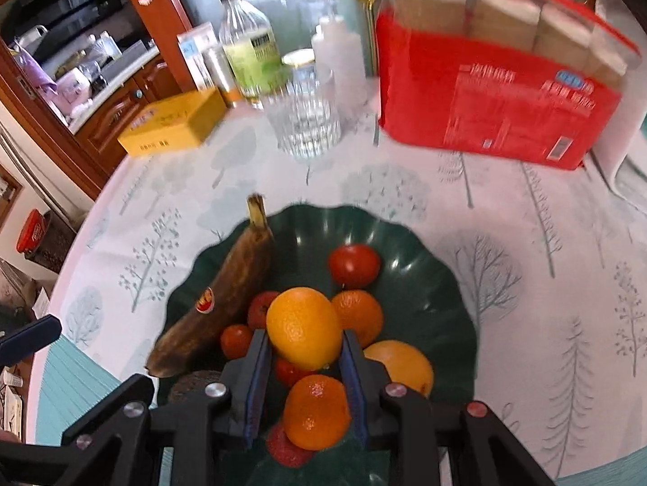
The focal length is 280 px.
Measured across, the yellow fruit at pixel (301,320) comes to 2.9cm.
Depth comparison of the yellow fruit at pixel (301,320) and the small orange fruit at pixel (359,312): the farther is the small orange fruit.
The depth of the dark green scalloped plate is 14.1cm.
The Euclidean distance from the small orange fruit at pixel (359,312) to the yellow fruit at pixel (301,320) measures 6.7cm.
